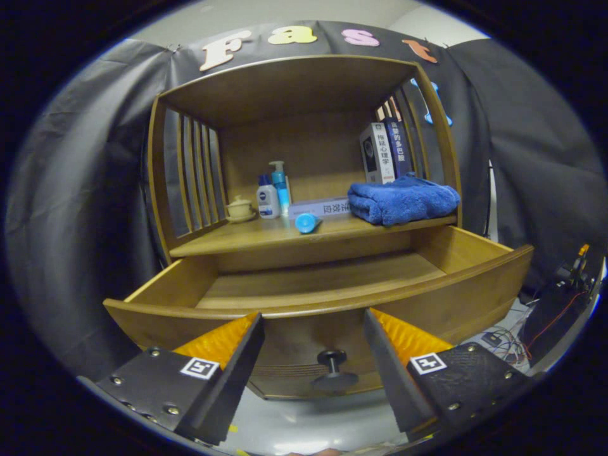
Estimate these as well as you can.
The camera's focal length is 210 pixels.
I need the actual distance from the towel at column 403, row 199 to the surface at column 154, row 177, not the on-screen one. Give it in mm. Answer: 435
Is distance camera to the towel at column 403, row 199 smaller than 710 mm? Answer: Yep.
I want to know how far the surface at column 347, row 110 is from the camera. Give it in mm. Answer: 575
